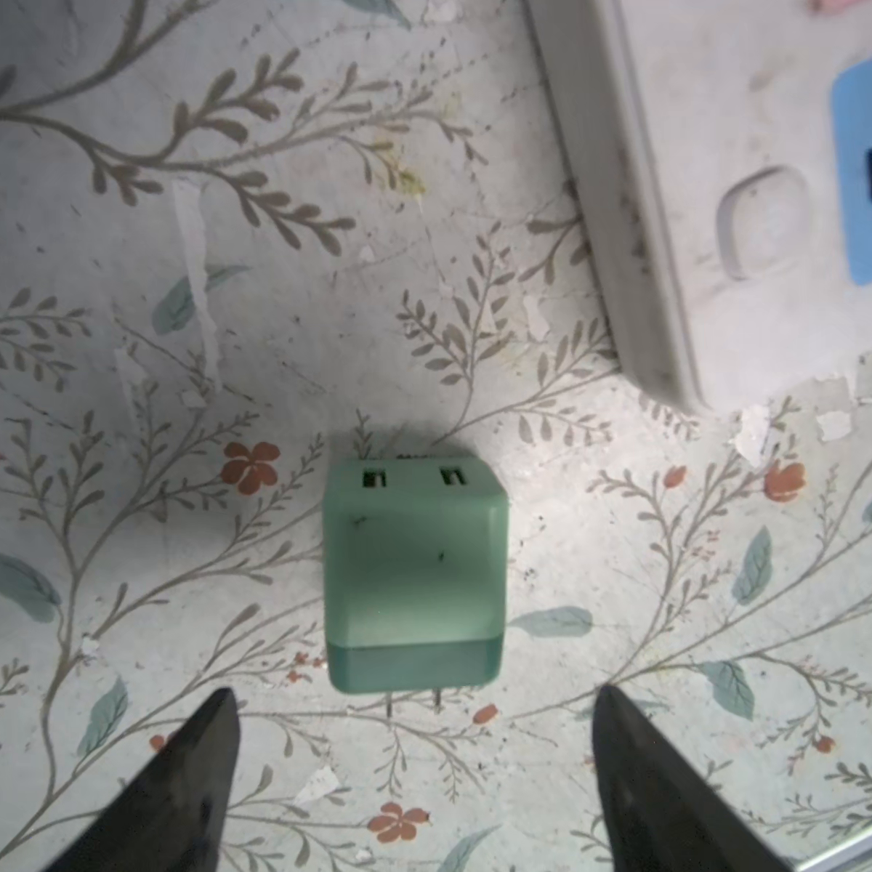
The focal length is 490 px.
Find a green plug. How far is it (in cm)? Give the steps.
Location: (414, 558)
Edges: (323, 577), (506, 572)
Size in the image = sqrt((506 - 323)**2 + (577 - 572)**2) = 183 px
Real size ~ 3.9 cm
Depth = focal length * real size / size in the image = 490 * 3.9 / 183 = 10.4 cm
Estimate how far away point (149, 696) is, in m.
0.14
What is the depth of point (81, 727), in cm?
13.9
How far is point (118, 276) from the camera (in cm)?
10.6
